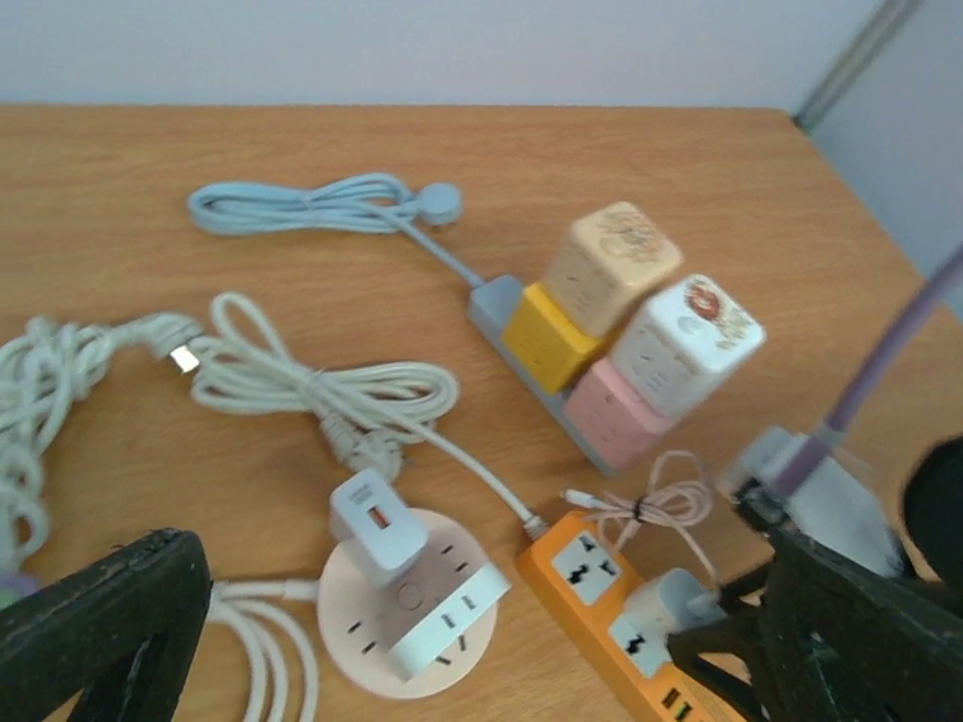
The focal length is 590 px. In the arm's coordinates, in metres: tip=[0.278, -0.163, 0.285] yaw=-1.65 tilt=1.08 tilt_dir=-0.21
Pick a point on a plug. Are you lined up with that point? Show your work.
Plug: pixel (662, 606)
Spot straight below the gripper: (352, 704)
Gap right in the image ≈ 0.156 m
Gap up in the image ≈ 0.046 m
Image right, in the arm's axes = (cos(yaw), sin(yaw)) = (cos(-1.65), sin(-1.65)) = (-0.079, -0.997)
Image up, in the arm's axes = (-sin(yaw), cos(yaw)) = (0.997, -0.079)
Move = gap right · image right + gap up · image up = 0.156 · (-0.079, -0.997) + 0.046 · (0.997, -0.079) = (0.034, -0.159) m
Target = tip + move = (0.278, -0.163) + (0.034, -0.159) = (0.312, -0.322) m
Distance to move = √(0.034² + (-0.159)²) = 0.163 m
Lined up (within 0.02 m)? 0.163 ≥ 0.02, so no
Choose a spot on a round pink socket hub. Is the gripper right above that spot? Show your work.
Round pink socket hub: pixel (407, 602)
Spot straight below the gripper: (352, 704)
Gap right in the image ≈ 0.021 m
Gap up in the image ≈ 0.048 m
Image right, in the arm's axes = (cos(yaw), sin(yaw)) = (cos(-1.65), sin(-1.65)) = (-0.079, -0.997)
Image up, in the arm's axes = (-sin(yaw), cos(yaw)) = (0.997, -0.079)
Move = gap right · image right + gap up · image up = 0.021 · (-0.079, -0.997) + 0.048 · (0.997, -0.079) = (0.046, -0.025) m
Target = tip + move = (0.278, -0.163) + (0.046, -0.025) = (0.324, -0.188) m
Distance to move = √(0.046² + (-0.025)²) = 0.052 m
Lined up (within 0.02 m)? 0.052 ≥ 0.02, so no
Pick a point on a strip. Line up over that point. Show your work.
Strip: pixel (595, 609)
Spot straight below the gripper: (352, 704)
Gap right in the image ≈ 0.131 m
Gap up in the image ≈ 0.051 m
Image right, in the arm's axes = (cos(yaw), sin(yaw)) = (cos(-1.65), sin(-1.65)) = (-0.079, -0.997)
Image up, in the arm's axes = (-sin(yaw), cos(yaw)) = (0.997, -0.079)
Move = gap right · image right + gap up · image up = 0.131 · (-0.079, -0.997) + 0.051 · (0.997, -0.079) = (0.040, -0.135) m
Target = tip + move = (0.278, -0.163) + (0.040, -0.135) = (0.318, -0.298) m
Distance to move = √(0.040² + (-0.135)²) = 0.141 m
Lined up before moving (within 0.02 m)? 0.141 ≥ 0.02, so no
